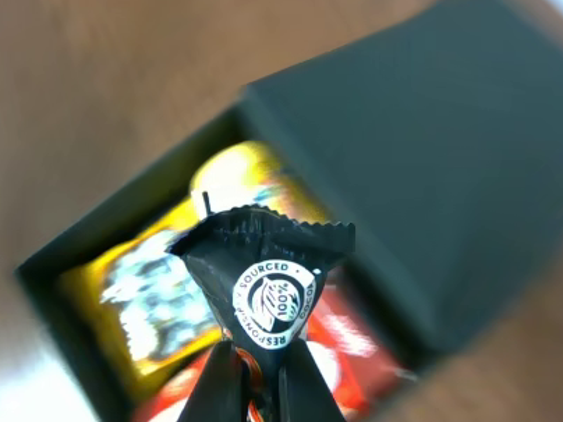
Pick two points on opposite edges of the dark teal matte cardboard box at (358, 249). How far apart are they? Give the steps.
Real span ≈ 18.9 cm
Edge pixels: (241, 100), (443, 357)
Apparent span = √((443 - 241)² + (357 - 100)²) = 327 px
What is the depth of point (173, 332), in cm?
30.2
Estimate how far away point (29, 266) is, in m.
0.287
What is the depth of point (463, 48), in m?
0.363
